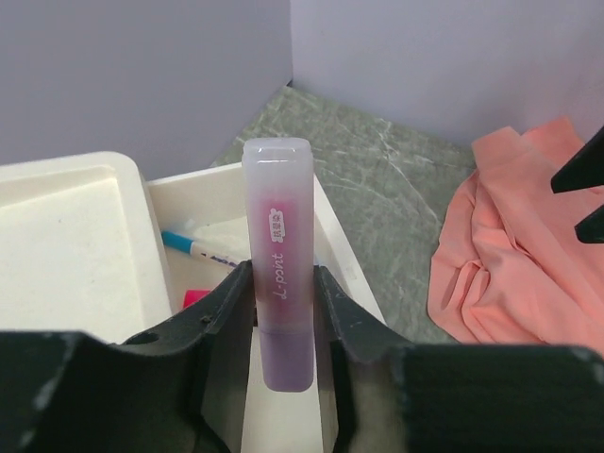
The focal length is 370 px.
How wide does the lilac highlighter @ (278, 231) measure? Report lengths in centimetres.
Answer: 2.2 cm or so.
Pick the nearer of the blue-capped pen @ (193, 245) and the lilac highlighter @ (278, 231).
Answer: The lilac highlighter is closer.
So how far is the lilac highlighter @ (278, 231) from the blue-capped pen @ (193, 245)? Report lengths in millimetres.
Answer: 213 mm or so.
